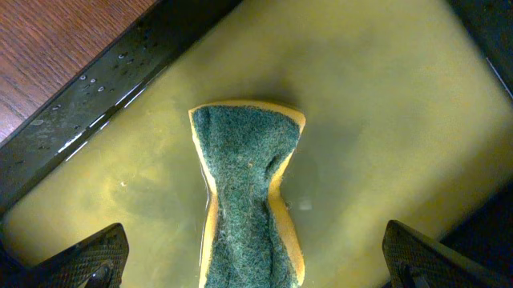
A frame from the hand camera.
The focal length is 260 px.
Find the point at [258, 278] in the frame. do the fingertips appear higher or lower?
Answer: higher
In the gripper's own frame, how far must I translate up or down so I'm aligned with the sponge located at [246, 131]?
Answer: up by 1.1 inches
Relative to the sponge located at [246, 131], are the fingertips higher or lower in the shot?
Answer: lower
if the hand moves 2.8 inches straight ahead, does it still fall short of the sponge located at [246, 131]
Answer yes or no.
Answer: no
